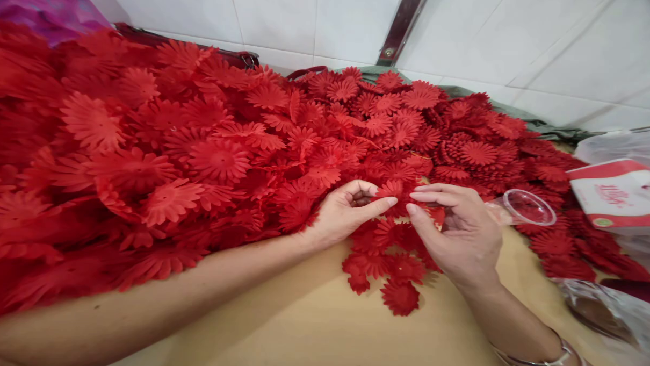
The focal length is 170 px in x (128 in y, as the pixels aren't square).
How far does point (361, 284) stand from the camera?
19.3 cm

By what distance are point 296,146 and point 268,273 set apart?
7.96 inches

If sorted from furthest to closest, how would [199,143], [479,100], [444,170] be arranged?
[479,100], [444,170], [199,143]

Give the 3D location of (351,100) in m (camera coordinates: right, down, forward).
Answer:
(0.048, -0.200, 0.313)

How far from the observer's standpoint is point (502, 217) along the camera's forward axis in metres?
0.28

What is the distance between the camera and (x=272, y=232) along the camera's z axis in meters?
0.20

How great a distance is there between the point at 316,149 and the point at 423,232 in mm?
193

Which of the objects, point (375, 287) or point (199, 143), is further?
point (375, 287)

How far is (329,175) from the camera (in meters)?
0.21

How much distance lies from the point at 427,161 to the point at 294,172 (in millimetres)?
251

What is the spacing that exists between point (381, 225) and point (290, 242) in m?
0.11

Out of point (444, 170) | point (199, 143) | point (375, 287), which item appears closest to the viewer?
point (199, 143)

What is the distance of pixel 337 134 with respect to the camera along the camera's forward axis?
0.28 meters

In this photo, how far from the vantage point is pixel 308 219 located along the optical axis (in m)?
0.20

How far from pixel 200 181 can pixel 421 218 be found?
0.24 metres

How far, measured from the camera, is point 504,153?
11.46 inches

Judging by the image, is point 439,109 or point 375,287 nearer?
point 375,287

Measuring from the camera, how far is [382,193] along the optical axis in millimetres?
211

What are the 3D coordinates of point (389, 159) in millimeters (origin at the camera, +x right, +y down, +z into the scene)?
(120, -57, 313)

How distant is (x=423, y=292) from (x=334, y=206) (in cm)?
18.8

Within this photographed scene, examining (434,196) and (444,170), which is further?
(444,170)

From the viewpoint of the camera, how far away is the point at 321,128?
264 millimetres

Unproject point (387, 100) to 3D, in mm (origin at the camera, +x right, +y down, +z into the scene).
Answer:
(113, -199, 308)
